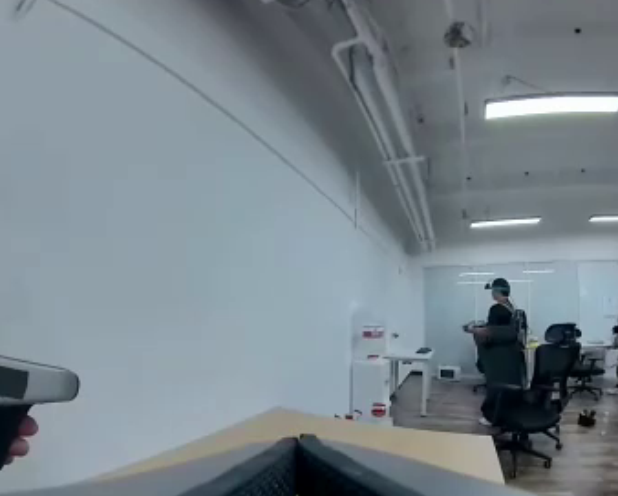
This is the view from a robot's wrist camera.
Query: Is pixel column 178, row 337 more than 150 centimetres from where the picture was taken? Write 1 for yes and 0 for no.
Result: 0
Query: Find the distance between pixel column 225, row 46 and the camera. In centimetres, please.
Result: 119.9 centimetres
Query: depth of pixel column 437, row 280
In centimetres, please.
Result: 487.6 centimetres
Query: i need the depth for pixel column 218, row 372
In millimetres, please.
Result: 951 millimetres
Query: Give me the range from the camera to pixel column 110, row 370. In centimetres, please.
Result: 60.7 centimetres
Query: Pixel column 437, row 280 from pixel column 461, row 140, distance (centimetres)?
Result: 309.5 centimetres
